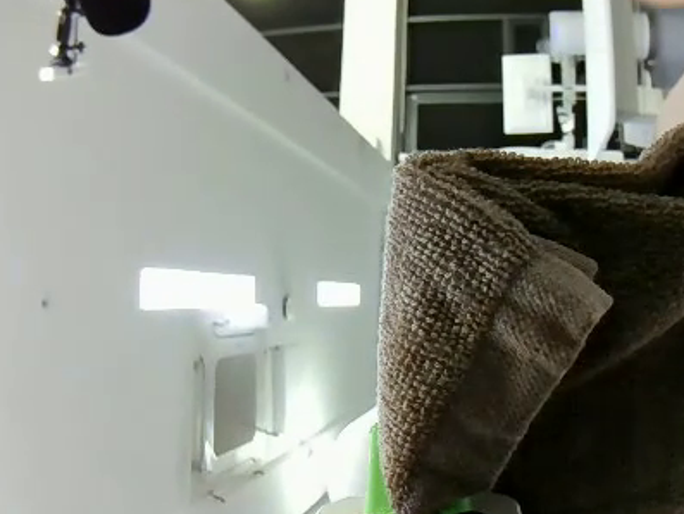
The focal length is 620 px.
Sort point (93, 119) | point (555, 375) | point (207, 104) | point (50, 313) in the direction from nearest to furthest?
point (555, 375), point (50, 313), point (93, 119), point (207, 104)

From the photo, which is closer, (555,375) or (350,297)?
(555,375)

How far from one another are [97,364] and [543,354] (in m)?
2.372

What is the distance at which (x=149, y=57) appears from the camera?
2.552m

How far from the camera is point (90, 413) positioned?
7.164ft

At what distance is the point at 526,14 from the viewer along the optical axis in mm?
5200

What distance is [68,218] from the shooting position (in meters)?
2.117

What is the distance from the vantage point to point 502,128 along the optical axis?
539.0cm

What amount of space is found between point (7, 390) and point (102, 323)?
0.542 m

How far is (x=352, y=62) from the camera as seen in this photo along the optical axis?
532.0cm

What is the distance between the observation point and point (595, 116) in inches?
76.95

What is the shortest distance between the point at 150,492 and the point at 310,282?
2.025m

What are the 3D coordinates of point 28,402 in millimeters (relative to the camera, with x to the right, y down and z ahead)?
(-1050, 474, 1883)

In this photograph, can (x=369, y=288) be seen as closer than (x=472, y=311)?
No

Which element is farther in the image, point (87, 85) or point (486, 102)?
point (486, 102)

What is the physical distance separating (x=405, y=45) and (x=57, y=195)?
4101mm

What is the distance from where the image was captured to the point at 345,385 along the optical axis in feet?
15.556

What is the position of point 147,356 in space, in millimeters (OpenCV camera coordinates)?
(-820, 409, 2537)

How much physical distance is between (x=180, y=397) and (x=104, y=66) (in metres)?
1.468

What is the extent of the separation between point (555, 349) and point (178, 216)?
2.806 m

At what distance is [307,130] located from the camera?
420.3 centimetres

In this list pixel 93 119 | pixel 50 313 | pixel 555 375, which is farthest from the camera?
pixel 93 119

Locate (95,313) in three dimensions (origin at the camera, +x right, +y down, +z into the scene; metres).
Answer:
(-0.929, 0.205, 2.243)
